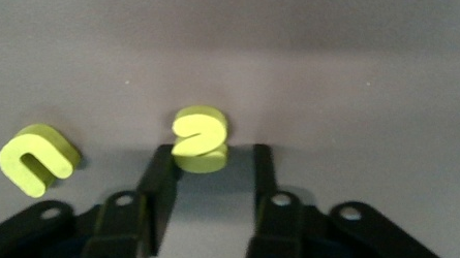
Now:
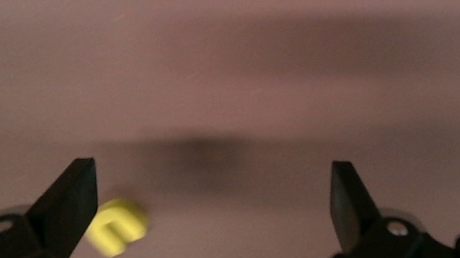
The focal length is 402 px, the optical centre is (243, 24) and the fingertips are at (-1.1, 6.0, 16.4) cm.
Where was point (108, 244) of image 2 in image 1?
[21, 182]
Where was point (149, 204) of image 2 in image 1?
[77, 135]
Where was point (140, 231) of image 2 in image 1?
[63, 168]
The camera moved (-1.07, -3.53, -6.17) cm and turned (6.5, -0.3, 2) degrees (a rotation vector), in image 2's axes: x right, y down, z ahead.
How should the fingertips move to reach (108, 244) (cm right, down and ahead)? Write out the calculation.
Same point in image 1: (21, 182)
Lens distortion: small
Corrected for the turn = (21, 182) rotated by (-6.5, 0.3, -2) degrees = (18, 245)
Disparity in x = 18 - 108 = -90 px
Pixels from centre = 18 - 243 = -225 px
Depth = (focal length × move right - pixels from centre × move ahead) / disparity = (402 × (-1.07) - (-225) × (-6.17)) / (-90) = (-430.14 - 1388.25) / (-90) = -1818.39 / (-90) = 20.2 cm
Right of the camera ≈ -6.9 cm
Down from the camera ≈ 11.2 cm
Offset = (right, down, depth) - fingertips = (-6.9, 11.2, 20.2) - (-1.1, 6.0, 16.4) = (-5.8, 5.2, 3.8) cm
Would the fingertips close on that exact spot? no
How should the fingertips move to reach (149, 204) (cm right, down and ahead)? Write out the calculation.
Same point in image 1: (77, 135)
Lens distortion: small
Corrected for the turn = (77, 135) rotated by (-6.5, 0.3, -2) degrees = (78, 192)
Disparity in x = 78 - 149 = -71 px
Pixels from centre = 78 - 243 = -165 px
Depth = (focal length × move right - pixels from centre × move ahead) / disparity = (402 × (-1.07) - (-165) × (-6.17)) / (-71) = (-430.14 - 1018.05) / (-71) = -1448.19 / (-71) = 20.4 cm
Right of the camera ≈ -4.8 cm
Down from the camera ≈ 9.3 cm
Offset = (right, down, depth) - fingertips = (-4.8, 9.3, 20.4) - (-1.1, 6.0, 16.4) = (-3.7, 3.3, 4.0) cm
Would the fingertips close on that exact spot? no
